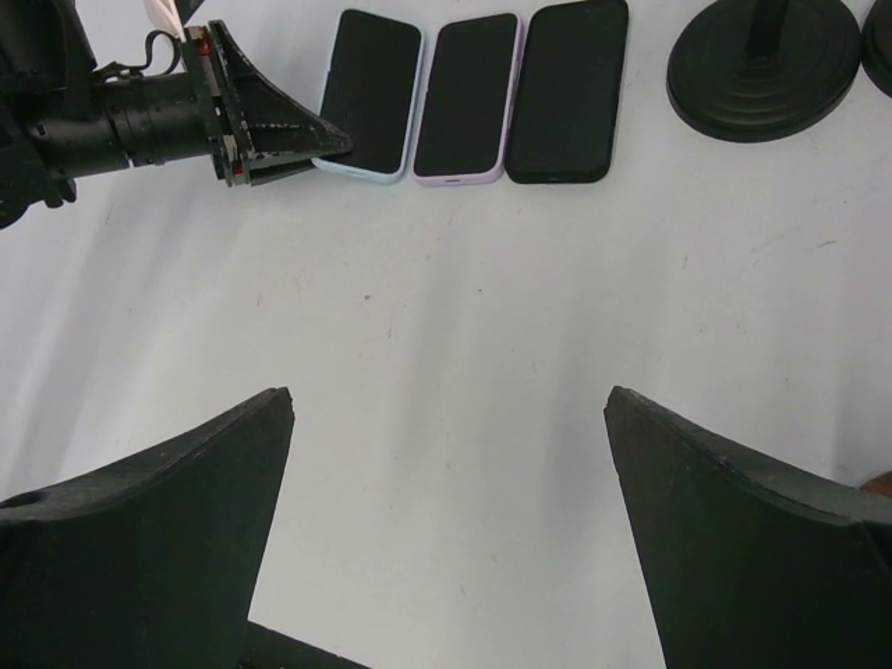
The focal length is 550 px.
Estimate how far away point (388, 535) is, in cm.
36.8
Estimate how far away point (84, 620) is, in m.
0.068
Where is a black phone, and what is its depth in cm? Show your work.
Location: (565, 87)
Edges: (518, 84), (618, 98)
Apparent size = √((618 − 518)² + (98 − 84)²) = 101 px
True size ≈ 7.6 cm
Depth = focal length × true size / apparent size = 550 × 7.6 / 101 = 41.4 cm
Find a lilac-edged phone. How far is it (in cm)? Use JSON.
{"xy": [470, 95], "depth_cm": 42.6}
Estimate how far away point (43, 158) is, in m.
0.333
